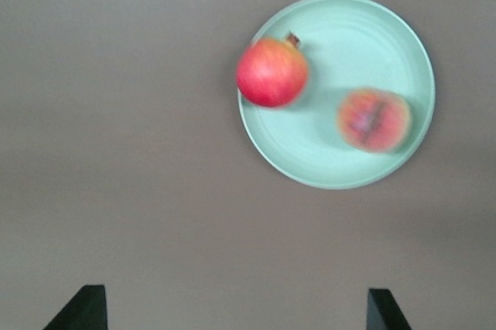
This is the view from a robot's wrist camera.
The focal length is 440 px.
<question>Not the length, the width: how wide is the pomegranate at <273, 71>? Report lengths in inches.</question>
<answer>Around 3.1 in</answer>
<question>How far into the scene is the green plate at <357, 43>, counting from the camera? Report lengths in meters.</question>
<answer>Around 0.518 m</answer>
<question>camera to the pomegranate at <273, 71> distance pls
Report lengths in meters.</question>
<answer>Around 0.479 m</answer>
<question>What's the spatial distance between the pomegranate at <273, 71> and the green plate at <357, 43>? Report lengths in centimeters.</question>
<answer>Around 11.2 cm</answer>
